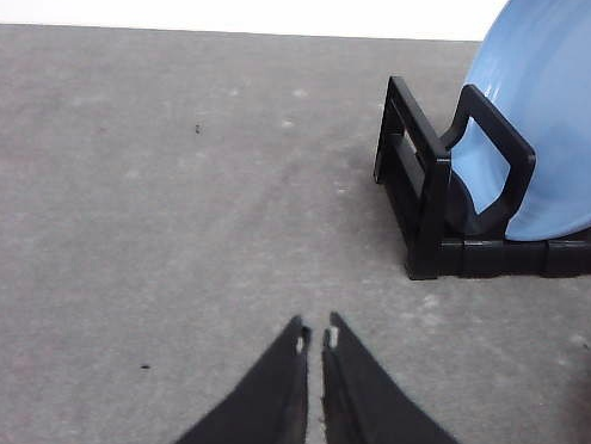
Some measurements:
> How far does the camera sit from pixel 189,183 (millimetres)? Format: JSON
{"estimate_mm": 389}
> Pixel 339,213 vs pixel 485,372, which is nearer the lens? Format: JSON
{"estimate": "pixel 485,372"}
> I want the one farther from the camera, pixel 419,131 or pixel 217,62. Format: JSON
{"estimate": "pixel 217,62"}
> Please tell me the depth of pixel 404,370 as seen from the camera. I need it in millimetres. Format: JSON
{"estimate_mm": 260}
